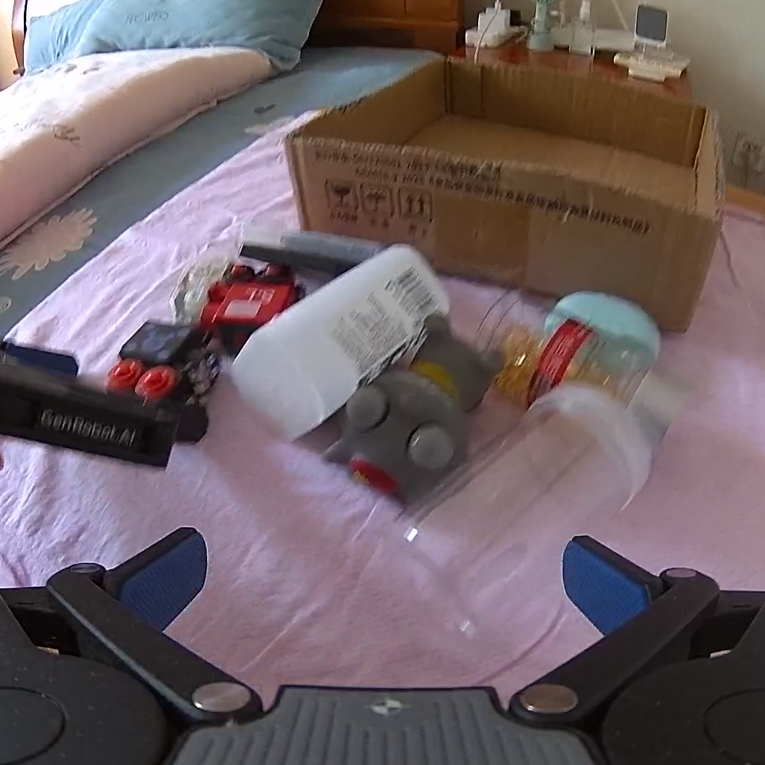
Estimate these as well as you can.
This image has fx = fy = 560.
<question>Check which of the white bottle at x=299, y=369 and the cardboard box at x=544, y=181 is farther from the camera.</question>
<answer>the cardboard box</answer>
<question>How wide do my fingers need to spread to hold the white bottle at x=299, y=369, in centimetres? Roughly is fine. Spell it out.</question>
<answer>four centimetres</answer>
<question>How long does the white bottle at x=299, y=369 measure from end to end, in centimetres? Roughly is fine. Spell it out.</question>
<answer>ten centimetres</answer>
